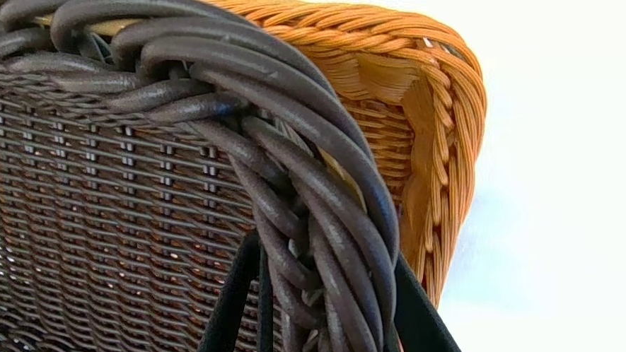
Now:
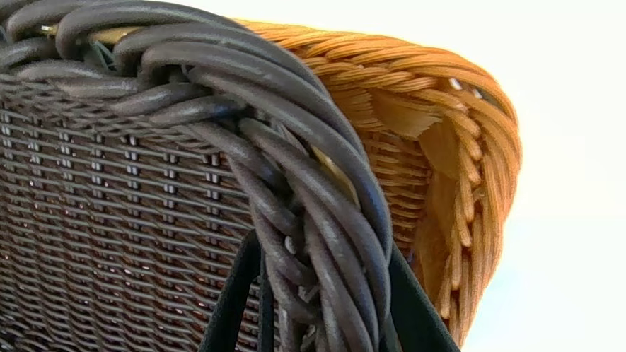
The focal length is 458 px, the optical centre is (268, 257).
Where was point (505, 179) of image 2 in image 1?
[474, 124]
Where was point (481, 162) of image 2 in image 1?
[452, 110]
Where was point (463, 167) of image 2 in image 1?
[437, 112]
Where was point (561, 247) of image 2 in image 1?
[532, 204]
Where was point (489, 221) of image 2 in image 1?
[462, 162]
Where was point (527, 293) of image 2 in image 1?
[502, 248]
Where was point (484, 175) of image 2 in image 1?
[456, 121]
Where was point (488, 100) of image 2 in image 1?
[456, 54]
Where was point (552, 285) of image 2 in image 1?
[524, 240]
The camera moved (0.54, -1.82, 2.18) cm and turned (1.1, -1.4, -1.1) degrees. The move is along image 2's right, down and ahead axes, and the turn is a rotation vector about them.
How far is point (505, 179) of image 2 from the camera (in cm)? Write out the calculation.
Match in image 1: (474, 124)
Lens distortion: small
Corrected for the turn = (474, 124) rotated by (-1.1, 1.4, 1.1) degrees = (489, 136)
Shift in y = 136 − 179 = -43 px
Pixels from centre = 136 − 257 = -121 px
Depth = (focal length × move down − pixels from centre × move ahead) ÷ shift = (458 × (-1.82) − (-121) × 2.18) ÷ (-43) = (-833.56 − (-263.78)) ÷ (-43) = -569.78 ÷ (-43) = 13.3 cm
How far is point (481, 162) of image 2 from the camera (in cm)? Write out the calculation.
Match in image 1: (452, 110)
Lens distortion: small
Corrected for the turn = (452, 110) rotated by (-1.1, 1.4, 1.1) degrees = (467, 122)
Shift in y = 122 − 162 = -40 px
Pixels from centre = 122 − 257 = -135 px
Depth = (focal length × move down − pixels from centre × move ahead) ÷ shift = (458 × (-1.82) − (-135) × 2.18) ÷ (-40) = (-833.56 − (-294.3)) ÷ (-40) = -539.26 ÷ (-40) = 13.5 cm
